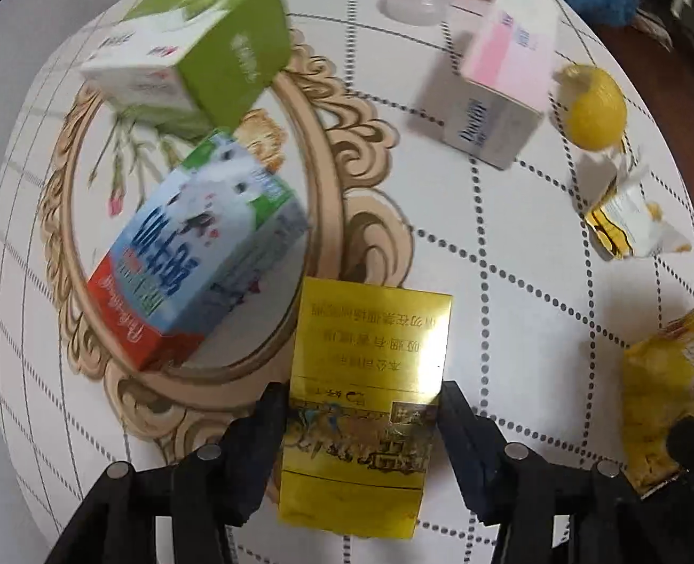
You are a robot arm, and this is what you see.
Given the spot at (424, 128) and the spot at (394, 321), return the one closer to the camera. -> The spot at (394, 321)
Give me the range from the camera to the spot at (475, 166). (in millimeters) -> 121 millimetres
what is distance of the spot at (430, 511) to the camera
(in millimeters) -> 102 millimetres
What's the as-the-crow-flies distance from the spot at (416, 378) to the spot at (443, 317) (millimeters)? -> 21 millimetres
